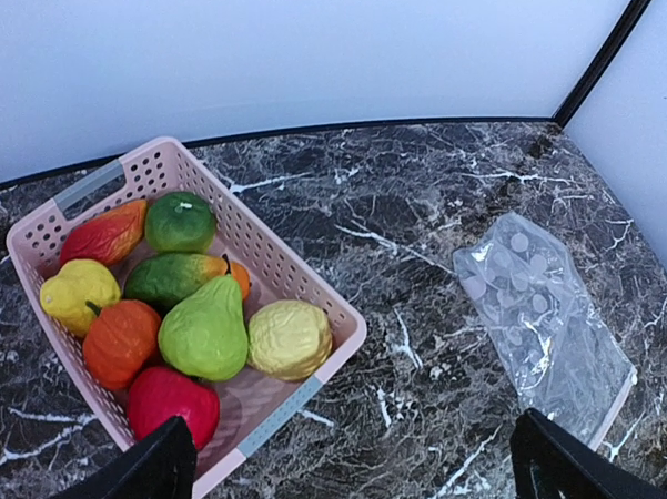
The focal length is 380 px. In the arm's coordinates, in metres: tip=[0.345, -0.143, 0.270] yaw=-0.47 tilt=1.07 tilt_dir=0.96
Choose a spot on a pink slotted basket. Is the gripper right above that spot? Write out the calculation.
Pink slotted basket: pixel (260, 403)
Where the gripper would land: (281, 465)
Gap right in the image ≈ -0.022 m
Gap up in the image ≈ 0.057 m
Image right, in the arm's axes = (cos(yaw), sin(yaw)) = (cos(-0.47), sin(-0.47)) = (0.892, -0.453)
Image up, in the arm's axes = (-sin(yaw), cos(yaw)) = (0.453, 0.892)
Move = gap right × image right + gap up × image up = -0.022 × (0.892, -0.453) + 0.057 × (0.453, 0.892) = (0.006, 0.061) m
Target = tip + move = (0.345, -0.143) + (0.006, 0.061) = (0.351, -0.082) m
Distance to move = √(0.006² + 0.061²) = 0.061 m
Lined up (within 0.02 m)? 0.061 ≥ 0.02, so no
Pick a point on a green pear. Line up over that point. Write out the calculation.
Green pear: pixel (203, 340)
Where the gripper would land: (281, 465)
Gap right in the image ≈ -0.069 m
Gap up in the image ≈ 0.083 m
Image right, in the arm's axes = (cos(yaw), sin(yaw)) = (cos(-0.47), sin(-0.47)) = (0.892, -0.453)
Image up, in the arm's axes = (-sin(yaw), cos(yaw)) = (0.453, 0.892)
Move = gap right × image right + gap up × image up = -0.069 × (0.892, -0.453) + 0.083 × (0.453, 0.892) = (-0.024, 0.105) m
Target = tip + move = (0.345, -0.143) + (-0.024, 0.105) = (0.321, -0.038) m
Distance to move = √((-0.024)² + 0.105²) = 0.108 m
Lined up before the move (within 0.02 m)? 0.108 ≥ 0.02, so no
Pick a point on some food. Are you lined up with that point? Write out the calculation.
Food: pixel (290, 331)
Where the gripper would land: (281, 465)
Gap right in the image ≈ -0.004 m
Gap up in the image ≈ 0.105 m
Image right, in the arm's axes = (cos(yaw), sin(yaw)) = (cos(-0.47), sin(-0.47)) = (0.892, -0.453)
Image up, in the arm's axes = (-sin(yaw), cos(yaw)) = (0.453, 0.892)
Move = gap right × image right + gap up × image up = -0.004 × (0.892, -0.453) + 0.105 × (0.453, 0.892) = (0.044, 0.095) m
Target = tip + move = (0.345, -0.143) + (0.044, 0.095) = (0.389, -0.048) m
Distance to move = √(0.044² + 0.095²) = 0.105 m
Lined up (within 0.02 m)? 0.105 ≥ 0.02, so no
